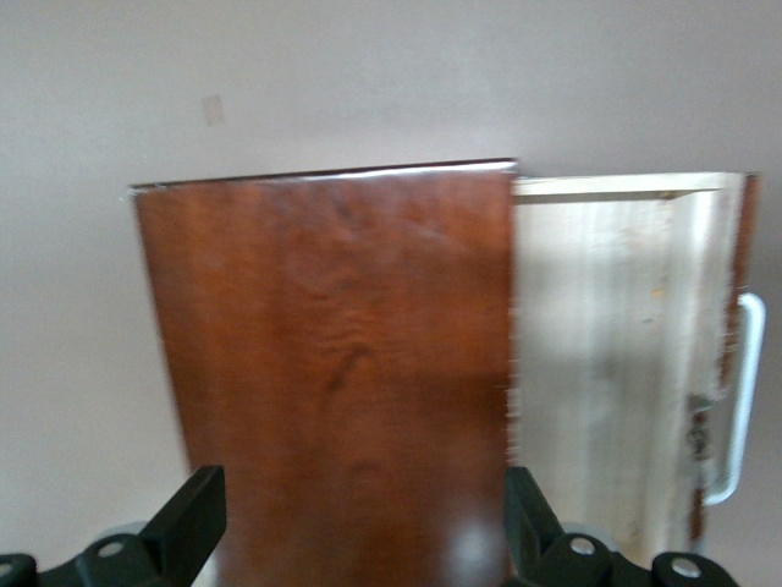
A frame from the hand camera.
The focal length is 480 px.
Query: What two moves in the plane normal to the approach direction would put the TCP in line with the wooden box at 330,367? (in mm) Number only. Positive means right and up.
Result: -34, +1
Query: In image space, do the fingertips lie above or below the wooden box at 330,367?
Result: below
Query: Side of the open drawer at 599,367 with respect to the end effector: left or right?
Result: right
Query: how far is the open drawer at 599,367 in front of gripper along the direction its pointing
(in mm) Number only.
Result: 200
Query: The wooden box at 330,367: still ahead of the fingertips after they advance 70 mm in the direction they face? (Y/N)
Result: Y
